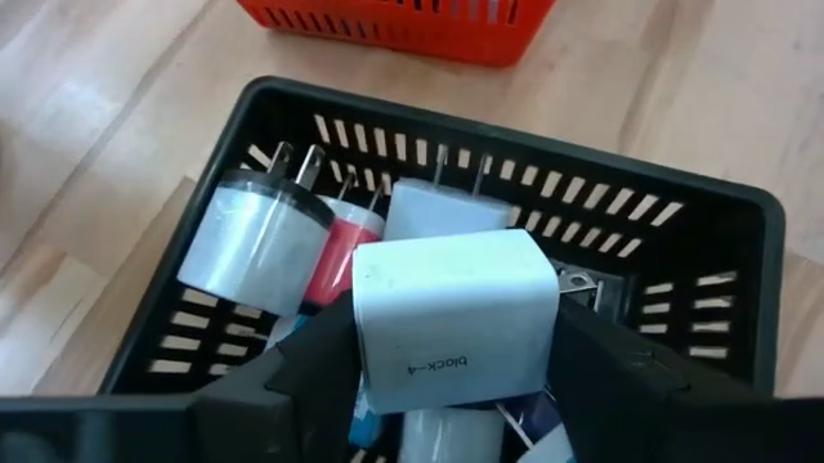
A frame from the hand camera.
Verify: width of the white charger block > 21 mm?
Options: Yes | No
Yes
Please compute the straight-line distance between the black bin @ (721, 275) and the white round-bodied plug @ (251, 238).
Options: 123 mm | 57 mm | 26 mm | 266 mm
123 mm
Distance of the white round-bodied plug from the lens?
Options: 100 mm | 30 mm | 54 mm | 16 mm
100 mm
